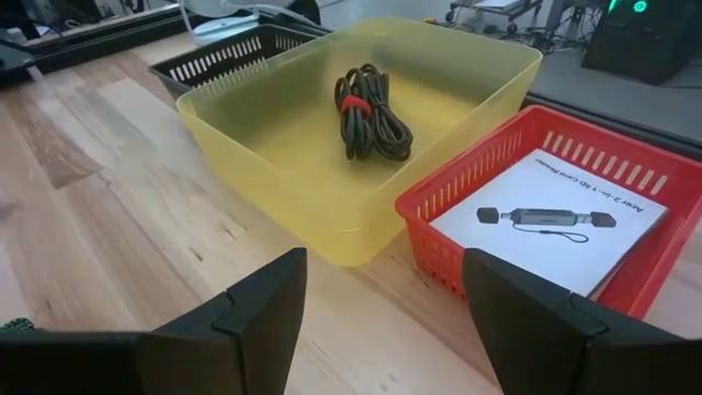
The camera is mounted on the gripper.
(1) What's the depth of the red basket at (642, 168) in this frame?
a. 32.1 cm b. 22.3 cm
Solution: b. 22.3 cm
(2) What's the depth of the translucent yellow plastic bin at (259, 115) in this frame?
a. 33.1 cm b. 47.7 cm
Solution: a. 33.1 cm
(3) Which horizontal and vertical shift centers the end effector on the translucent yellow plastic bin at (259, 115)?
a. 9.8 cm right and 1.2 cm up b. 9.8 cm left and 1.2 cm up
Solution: b. 9.8 cm left and 1.2 cm up
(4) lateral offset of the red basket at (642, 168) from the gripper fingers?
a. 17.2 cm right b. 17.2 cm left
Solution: a. 17.2 cm right
